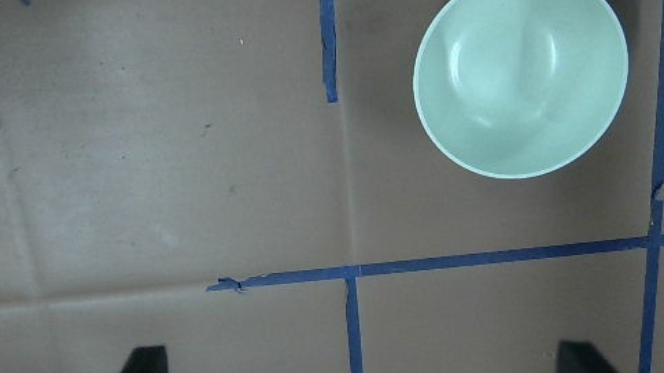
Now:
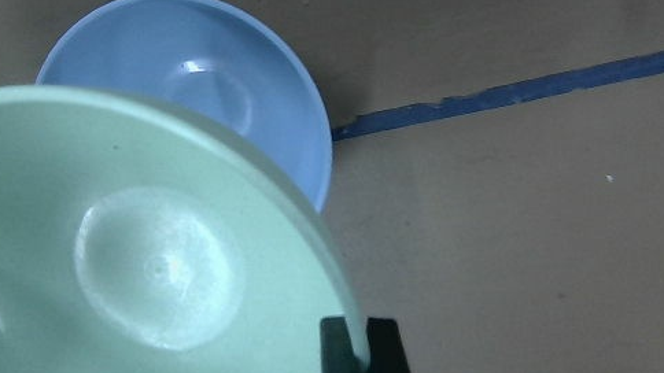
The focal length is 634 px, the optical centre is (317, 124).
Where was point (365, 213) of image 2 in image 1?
[69, 52]
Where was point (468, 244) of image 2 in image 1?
[144, 82]
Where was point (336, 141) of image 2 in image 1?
out of view
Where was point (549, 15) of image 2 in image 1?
out of view
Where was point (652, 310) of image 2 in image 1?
[270, 141]
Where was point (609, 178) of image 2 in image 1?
[242, 42]
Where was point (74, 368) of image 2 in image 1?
out of view
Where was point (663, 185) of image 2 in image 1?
[277, 50]
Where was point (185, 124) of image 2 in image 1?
moved
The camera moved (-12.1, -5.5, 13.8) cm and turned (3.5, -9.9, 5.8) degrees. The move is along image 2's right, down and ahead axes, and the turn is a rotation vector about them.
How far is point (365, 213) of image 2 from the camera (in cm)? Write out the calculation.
Match in image 1: (69, 52)
Lens distortion: small
With the camera's turn undone = (69, 52) rotated by (-3.5, 9.9, -5.8) degrees = (185, 112)
Disparity in x = 185 − 365 = -180 px
Pixels from centre = 185 − 317 = -132 px
Depth = (focal length × move right − pixels from centre × move ahead) ÷ disparity = (634 × (-12.1) − (-132) × 13.8) ÷ (-180) = (-7671.4 − (-1821.6)) ÷ (-180) = -5849.8 ÷ (-180) = 32.5 cm
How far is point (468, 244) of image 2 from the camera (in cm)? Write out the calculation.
Match in image 1: (144, 82)
Lens distortion: small
With the camera's turn undone = (144, 82) rotated by (-3.5, 9.9, -5.8) degrees = (256, 133)
Disparity in x = 256 − 468 = -212 px
Pixels from centre = 256 − 317 = -61 px
Depth = (focal length × move right − pixels from centre × move ahead) ÷ disparity = (634 × (-12.1) − (-61) × 13.8) ÷ (-212) = (-7671.4 − (-841.8)) ÷ (-212) = -6829.6 ÷ (-212) = 32.2 cm
